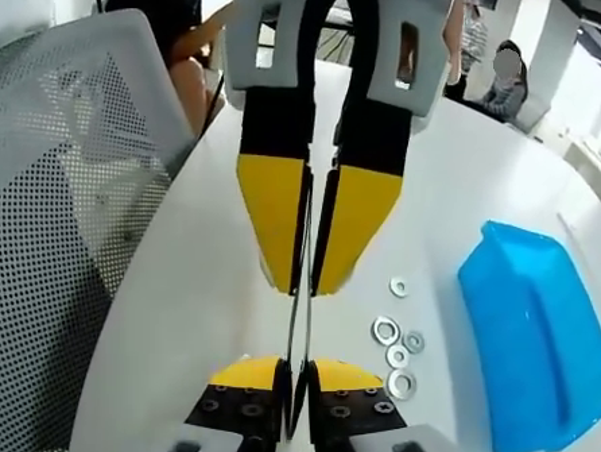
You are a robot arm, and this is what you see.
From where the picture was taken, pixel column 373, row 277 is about 19.3 cm away.
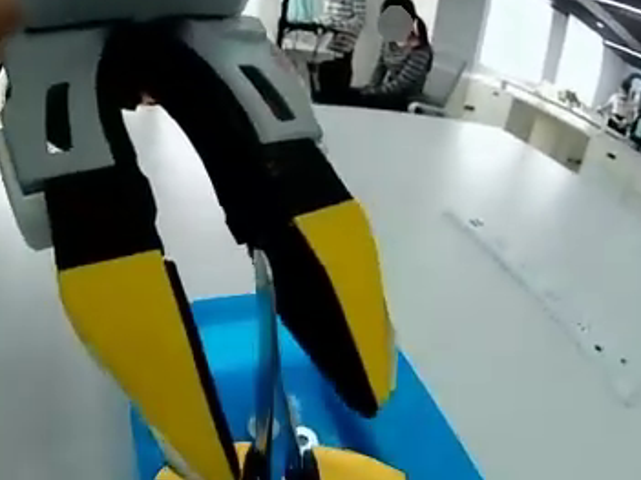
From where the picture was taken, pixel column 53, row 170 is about 6.9 cm away.
